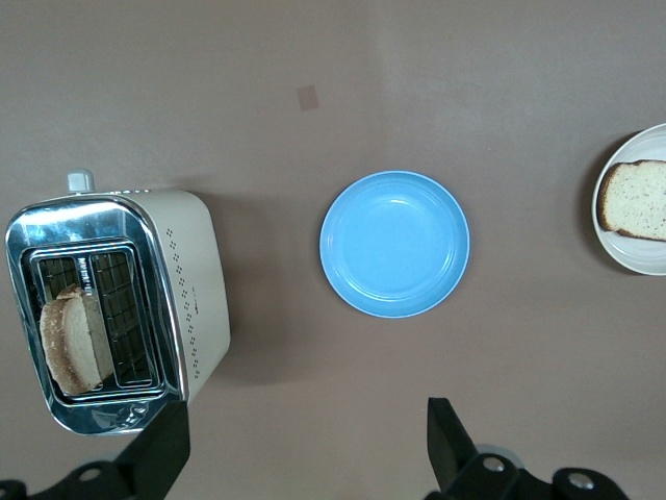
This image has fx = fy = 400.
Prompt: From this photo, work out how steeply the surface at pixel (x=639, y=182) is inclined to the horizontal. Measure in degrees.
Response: 2

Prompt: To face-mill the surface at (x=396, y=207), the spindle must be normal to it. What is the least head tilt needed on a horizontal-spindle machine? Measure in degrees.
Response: 87

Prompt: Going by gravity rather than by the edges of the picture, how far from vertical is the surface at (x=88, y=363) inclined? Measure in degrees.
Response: 5

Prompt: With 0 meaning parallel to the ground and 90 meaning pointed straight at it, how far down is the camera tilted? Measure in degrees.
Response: 80

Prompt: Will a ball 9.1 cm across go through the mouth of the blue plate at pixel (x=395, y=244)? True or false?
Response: true

